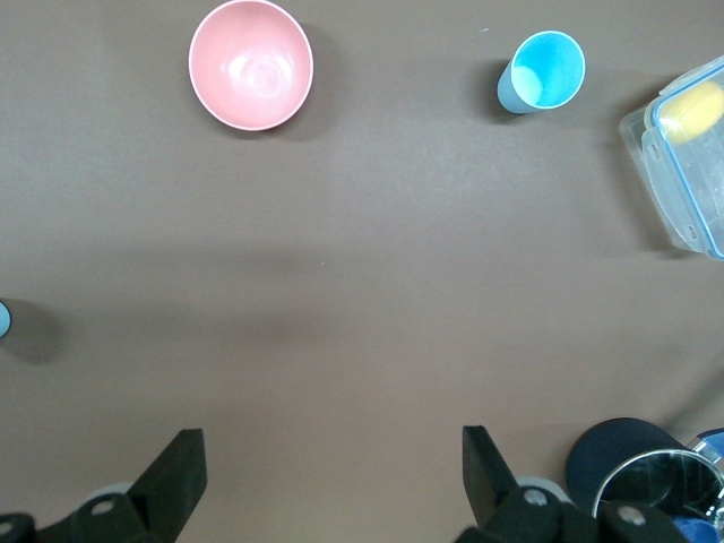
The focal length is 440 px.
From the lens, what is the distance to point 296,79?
506 millimetres

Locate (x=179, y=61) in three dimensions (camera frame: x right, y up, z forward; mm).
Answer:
(-224, 256, 524)

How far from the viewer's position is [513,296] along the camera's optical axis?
1.881 feet

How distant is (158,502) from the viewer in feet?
0.38

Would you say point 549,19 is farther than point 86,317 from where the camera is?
No

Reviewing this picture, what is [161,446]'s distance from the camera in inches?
23.91

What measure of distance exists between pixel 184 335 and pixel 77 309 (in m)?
0.14

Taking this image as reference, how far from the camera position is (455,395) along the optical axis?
23.46 inches

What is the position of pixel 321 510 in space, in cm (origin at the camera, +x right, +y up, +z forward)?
(-6.2, -34.1, 62.5)

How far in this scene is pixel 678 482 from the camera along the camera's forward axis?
56.9 centimetres

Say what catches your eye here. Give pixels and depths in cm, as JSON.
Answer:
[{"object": "round pink bowl", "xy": [250, 63], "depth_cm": 51.0}, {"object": "single small light-blue plastic cup", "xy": [543, 70], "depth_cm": 50.9}]

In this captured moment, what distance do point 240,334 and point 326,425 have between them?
0.567ft

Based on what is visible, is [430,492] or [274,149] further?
[430,492]

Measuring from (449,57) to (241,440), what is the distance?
0.57 m

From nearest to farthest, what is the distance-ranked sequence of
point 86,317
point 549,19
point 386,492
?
point 549,19
point 86,317
point 386,492

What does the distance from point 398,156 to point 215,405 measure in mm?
412

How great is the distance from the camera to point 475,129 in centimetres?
53.8

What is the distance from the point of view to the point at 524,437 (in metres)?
0.61
